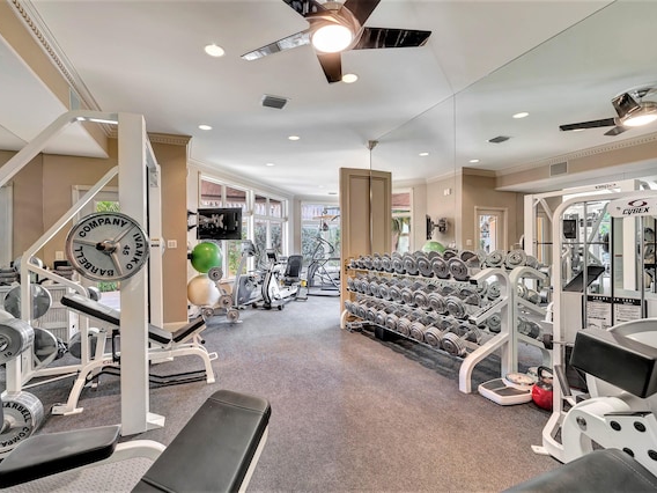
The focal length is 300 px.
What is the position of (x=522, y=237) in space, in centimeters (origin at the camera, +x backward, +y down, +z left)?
(-327, -9, -207)

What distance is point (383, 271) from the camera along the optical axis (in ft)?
12.8

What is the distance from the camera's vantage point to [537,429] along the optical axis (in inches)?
81.7

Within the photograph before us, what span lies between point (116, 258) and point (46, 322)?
7.32 feet

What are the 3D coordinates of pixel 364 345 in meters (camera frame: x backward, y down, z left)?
(-3.78, 1.26, -0.45)

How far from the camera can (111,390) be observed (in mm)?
2548

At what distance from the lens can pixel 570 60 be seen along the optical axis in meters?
2.60

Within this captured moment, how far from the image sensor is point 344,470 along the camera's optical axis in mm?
1652

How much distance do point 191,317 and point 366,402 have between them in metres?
3.73

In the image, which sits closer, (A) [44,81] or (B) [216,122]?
(A) [44,81]

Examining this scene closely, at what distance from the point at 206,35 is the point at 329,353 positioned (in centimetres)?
327

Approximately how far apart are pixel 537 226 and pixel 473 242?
0.69m

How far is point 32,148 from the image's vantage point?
1.63 m

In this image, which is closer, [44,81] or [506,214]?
[44,81]

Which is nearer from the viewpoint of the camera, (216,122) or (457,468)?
(457,468)

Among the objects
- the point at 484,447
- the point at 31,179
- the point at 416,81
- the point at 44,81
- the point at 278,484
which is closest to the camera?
the point at 278,484

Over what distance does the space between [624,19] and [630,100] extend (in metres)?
0.62

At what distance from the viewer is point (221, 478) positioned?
893 mm

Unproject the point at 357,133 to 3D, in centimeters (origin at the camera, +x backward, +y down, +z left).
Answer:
(-438, -166, -42)

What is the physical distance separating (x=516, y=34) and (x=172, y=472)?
3307 millimetres

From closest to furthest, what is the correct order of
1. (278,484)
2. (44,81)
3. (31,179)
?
(278,484)
(44,81)
(31,179)

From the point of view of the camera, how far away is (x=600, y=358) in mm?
1155

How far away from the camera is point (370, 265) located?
13.4 ft
